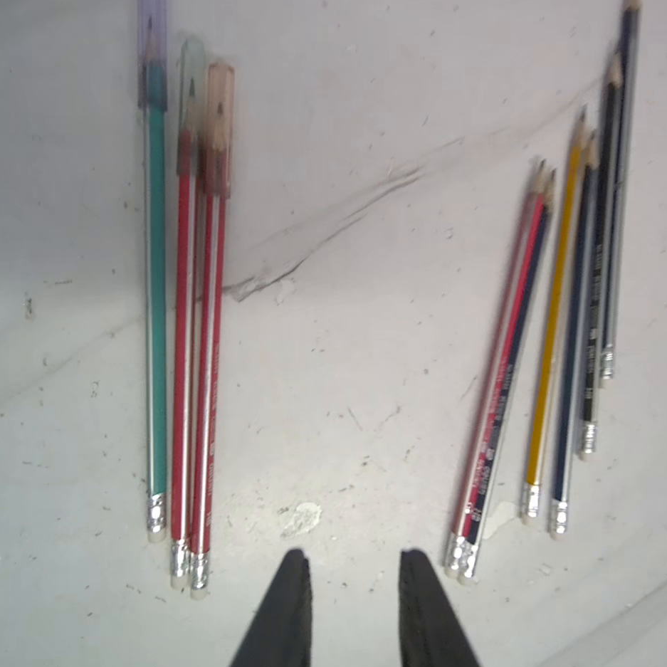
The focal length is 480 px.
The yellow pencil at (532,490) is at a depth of 232 millimeters.
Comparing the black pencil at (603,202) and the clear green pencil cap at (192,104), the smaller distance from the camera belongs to the clear green pencil cap.
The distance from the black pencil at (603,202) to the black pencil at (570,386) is 84 millimeters.
